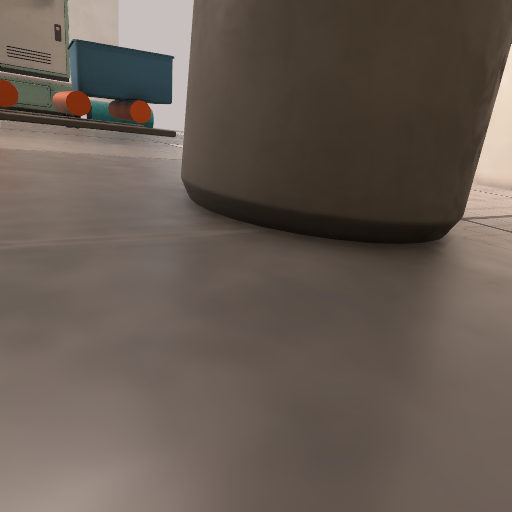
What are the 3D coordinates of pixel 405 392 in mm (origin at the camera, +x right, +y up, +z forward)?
(48, -43, 118)

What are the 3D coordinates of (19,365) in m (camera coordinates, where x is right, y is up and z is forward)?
(-0.069, -0.032, 0.108)

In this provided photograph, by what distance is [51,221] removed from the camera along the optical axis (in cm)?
24.7

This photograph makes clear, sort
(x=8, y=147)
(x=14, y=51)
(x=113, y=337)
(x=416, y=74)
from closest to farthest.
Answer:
(x=113, y=337) < (x=416, y=74) < (x=8, y=147) < (x=14, y=51)

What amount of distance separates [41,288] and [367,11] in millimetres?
248

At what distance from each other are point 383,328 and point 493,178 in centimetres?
118.4

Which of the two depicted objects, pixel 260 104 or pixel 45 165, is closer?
pixel 260 104

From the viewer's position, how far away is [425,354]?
0.142 meters

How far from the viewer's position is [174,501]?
0.075 m

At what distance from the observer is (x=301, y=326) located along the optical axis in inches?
5.95

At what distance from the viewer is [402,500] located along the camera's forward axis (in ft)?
0.268

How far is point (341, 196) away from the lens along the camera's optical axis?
272 millimetres

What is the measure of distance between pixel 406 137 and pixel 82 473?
267 mm

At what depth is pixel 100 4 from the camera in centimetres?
400.6

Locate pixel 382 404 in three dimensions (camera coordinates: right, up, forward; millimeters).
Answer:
(38, -44, 111)

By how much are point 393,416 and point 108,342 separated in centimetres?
9.2

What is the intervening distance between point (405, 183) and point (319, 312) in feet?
0.518

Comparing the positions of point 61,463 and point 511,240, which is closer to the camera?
point 61,463

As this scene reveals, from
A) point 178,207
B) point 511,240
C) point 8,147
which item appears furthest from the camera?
point 8,147

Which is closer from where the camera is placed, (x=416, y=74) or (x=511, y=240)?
(x=416, y=74)

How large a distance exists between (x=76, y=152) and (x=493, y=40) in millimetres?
624

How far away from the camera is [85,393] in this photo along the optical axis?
10.1 centimetres

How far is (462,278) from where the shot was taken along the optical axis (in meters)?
0.237
